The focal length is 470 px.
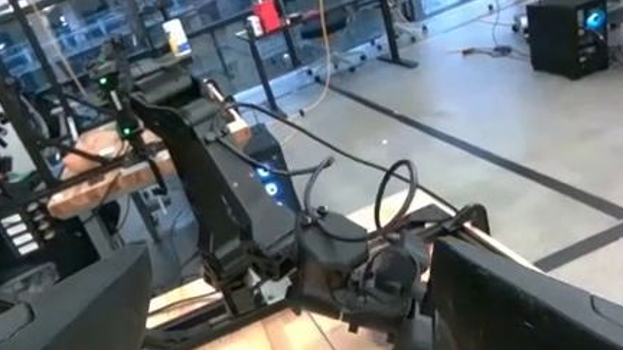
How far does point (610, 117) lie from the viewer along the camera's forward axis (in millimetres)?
2836

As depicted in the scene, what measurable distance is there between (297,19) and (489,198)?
2.767 metres

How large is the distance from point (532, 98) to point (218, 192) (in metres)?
3.224

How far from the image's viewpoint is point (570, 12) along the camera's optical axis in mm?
3263

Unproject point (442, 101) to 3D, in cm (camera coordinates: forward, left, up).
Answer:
(376.3, -98.8, 56.3)

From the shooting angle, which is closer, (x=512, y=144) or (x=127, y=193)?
(x=127, y=193)

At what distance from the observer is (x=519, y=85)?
360.9 cm

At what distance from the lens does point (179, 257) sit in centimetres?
249.8

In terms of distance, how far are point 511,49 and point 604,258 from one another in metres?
2.876

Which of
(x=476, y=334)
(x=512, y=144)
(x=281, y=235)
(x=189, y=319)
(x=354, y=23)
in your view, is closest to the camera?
(x=476, y=334)

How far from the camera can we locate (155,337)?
715 millimetres

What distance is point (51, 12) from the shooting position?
166.75 inches

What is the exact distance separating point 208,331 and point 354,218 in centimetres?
36.3

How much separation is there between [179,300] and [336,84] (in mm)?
4365

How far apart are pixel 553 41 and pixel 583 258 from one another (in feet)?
6.902

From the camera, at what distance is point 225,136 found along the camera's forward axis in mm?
550

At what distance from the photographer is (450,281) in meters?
0.105

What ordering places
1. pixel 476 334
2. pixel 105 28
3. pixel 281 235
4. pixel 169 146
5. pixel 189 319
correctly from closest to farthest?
1. pixel 476 334
2. pixel 281 235
3. pixel 169 146
4. pixel 189 319
5. pixel 105 28

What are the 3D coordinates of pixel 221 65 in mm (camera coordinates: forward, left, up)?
(4644, 907, 1091)

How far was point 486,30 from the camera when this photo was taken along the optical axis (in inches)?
194.94

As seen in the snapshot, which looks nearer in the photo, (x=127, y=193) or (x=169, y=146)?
(x=169, y=146)

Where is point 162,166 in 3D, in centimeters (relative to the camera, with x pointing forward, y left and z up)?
(162.3, 53.1, 3.1)
